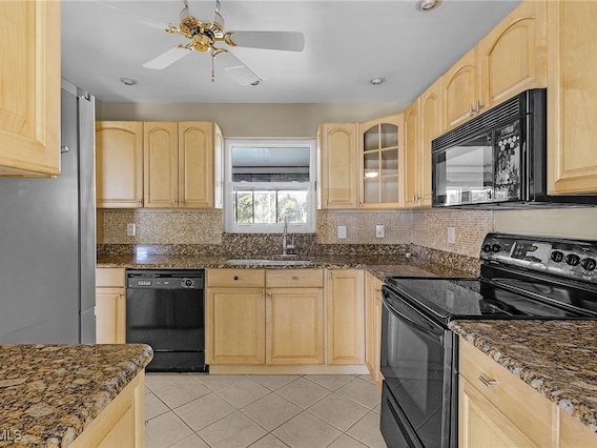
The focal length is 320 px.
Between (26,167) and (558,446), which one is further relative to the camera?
(558,446)

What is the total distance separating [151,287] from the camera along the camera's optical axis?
2.50 meters

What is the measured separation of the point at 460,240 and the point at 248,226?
1.88 meters

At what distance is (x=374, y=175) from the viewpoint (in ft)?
9.15

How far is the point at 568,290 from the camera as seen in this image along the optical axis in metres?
1.34

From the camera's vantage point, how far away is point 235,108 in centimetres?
316

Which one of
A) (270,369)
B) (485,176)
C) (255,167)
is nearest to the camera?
(485,176)

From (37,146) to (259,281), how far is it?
2.03m

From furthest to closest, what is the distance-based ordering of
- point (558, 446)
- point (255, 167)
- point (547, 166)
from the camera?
point (255, 167) > point (547, 166) > point (558, 446)

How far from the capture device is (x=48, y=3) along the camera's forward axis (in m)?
0.63

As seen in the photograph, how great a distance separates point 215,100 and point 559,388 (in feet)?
10.2

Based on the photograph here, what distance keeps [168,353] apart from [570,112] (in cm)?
276

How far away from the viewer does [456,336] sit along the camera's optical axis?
118 centimetres

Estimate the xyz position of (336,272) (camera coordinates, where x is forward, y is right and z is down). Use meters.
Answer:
(2.56, 0.30, 0.38)

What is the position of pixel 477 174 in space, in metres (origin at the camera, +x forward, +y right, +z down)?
(1.50, 0.81, -0.23)

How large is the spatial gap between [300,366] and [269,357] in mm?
255

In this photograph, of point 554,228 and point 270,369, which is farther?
point 270,369

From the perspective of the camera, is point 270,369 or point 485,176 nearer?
point 485,176

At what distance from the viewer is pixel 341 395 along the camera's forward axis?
2285 mm

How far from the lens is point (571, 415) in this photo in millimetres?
672

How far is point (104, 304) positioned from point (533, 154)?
9.30 feet

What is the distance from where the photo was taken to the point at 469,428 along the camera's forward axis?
1.07 metres

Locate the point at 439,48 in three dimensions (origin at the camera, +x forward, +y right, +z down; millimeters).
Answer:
(2172, 925, -1151)
